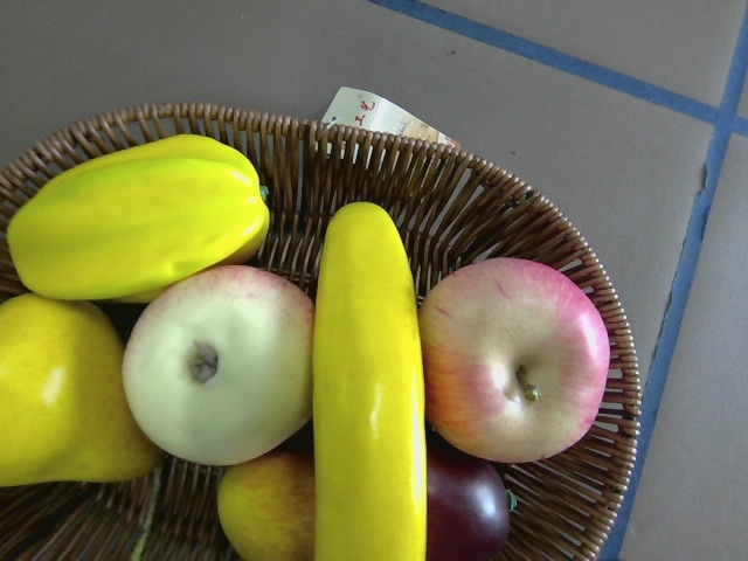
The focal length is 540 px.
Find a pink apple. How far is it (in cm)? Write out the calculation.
Pixel: (516, 341)
Opposite edges: (509, 258), (523, 460)
Size in pixels = √((523 − 509)² + (460 − 258)²) = 202 px
Actual size ≈ 7.7 cm
Depth = focal length × actual size / size in pixels = 540 × 7.7 / 202 = 20.6 cm
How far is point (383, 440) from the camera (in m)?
0.172
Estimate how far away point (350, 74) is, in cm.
29.1
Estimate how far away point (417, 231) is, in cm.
27.2
